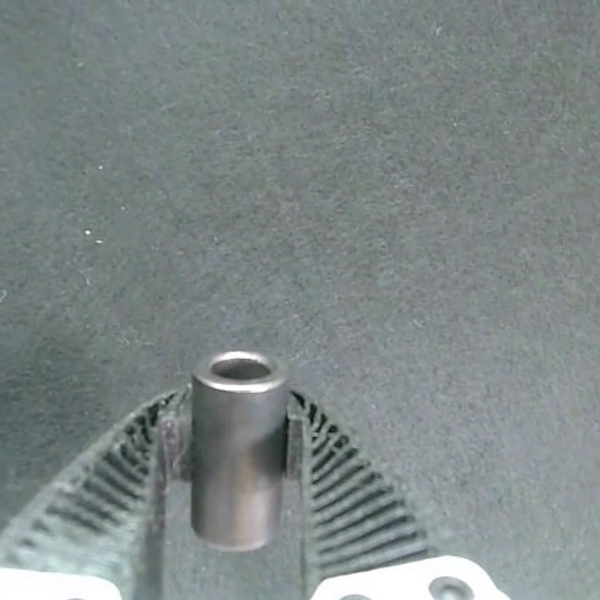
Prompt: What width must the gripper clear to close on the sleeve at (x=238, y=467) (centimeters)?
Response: 1.9

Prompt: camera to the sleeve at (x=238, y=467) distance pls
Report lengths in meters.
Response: 0.118

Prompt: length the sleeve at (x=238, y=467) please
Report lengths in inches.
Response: 1.6

